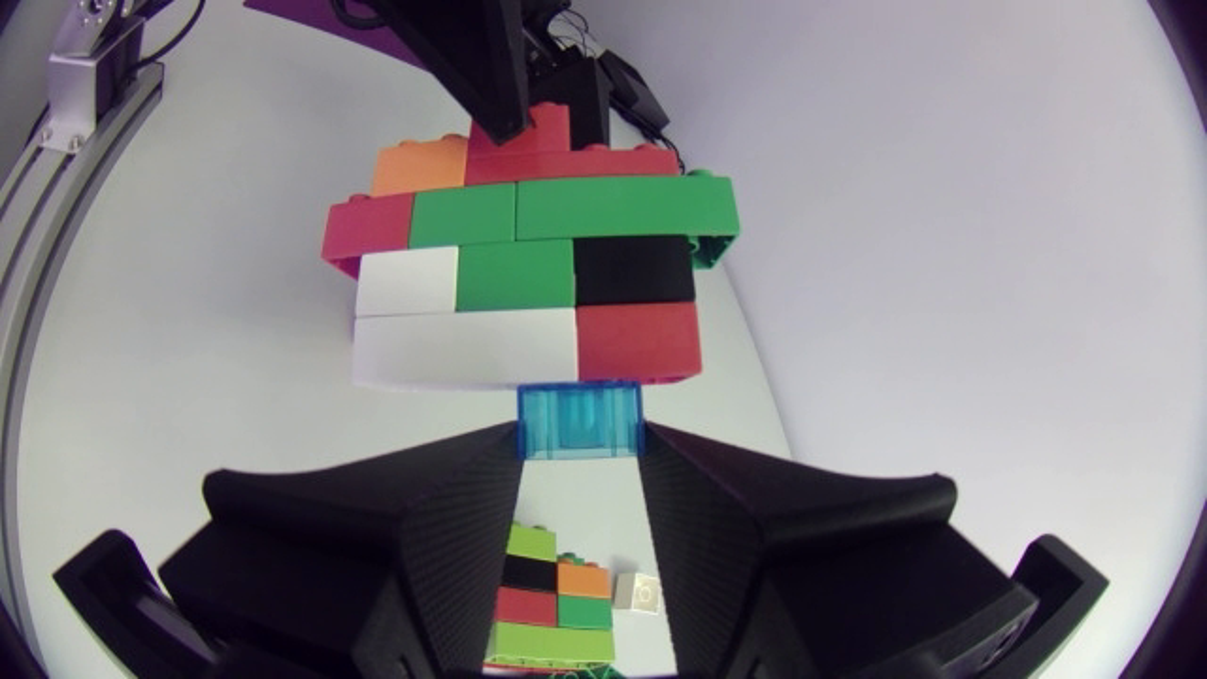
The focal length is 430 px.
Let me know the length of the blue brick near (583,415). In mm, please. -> 31mm.
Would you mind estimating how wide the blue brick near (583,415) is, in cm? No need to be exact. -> 2cm.
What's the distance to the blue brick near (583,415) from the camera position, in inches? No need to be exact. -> 4in.
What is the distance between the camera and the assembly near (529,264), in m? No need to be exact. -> 0.11m.
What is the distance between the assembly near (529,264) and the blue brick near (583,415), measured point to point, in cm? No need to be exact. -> 4cm.
